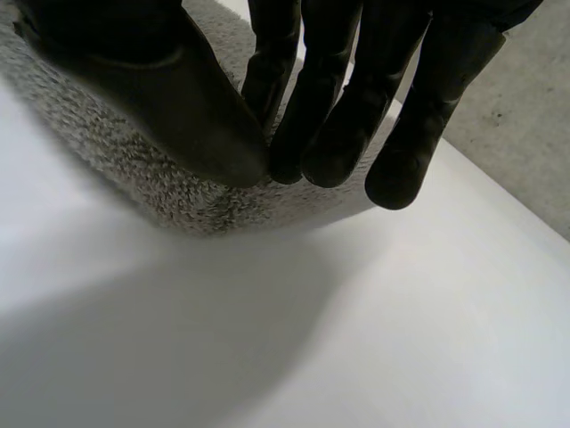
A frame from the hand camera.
Quick one: depth of pixel 535,92?
=> 50.8 centimetres
How much distance separates the camera from pixel 476,128?
=> 56.4 centimetres
Roughly how far is pixel 539,60 from pixel 535,92 in the actual scene?
=> 4.4 centimetres
